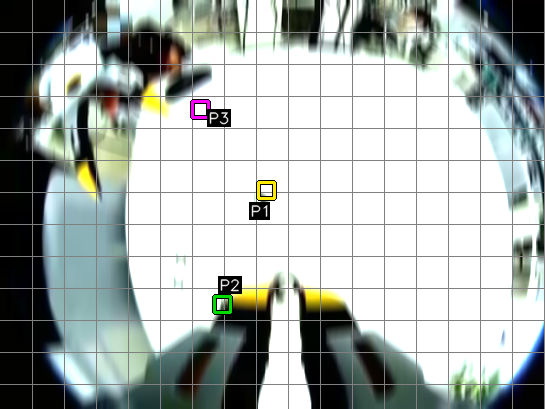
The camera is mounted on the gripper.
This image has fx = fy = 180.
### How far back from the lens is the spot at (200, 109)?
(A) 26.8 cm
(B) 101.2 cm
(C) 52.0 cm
(A) 26.8 cm

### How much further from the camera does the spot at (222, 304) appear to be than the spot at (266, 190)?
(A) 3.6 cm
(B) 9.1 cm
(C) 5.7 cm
(A) 3.6 cm

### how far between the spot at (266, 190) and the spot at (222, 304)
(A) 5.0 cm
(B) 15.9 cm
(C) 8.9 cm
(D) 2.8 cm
(B) 15.9 cm

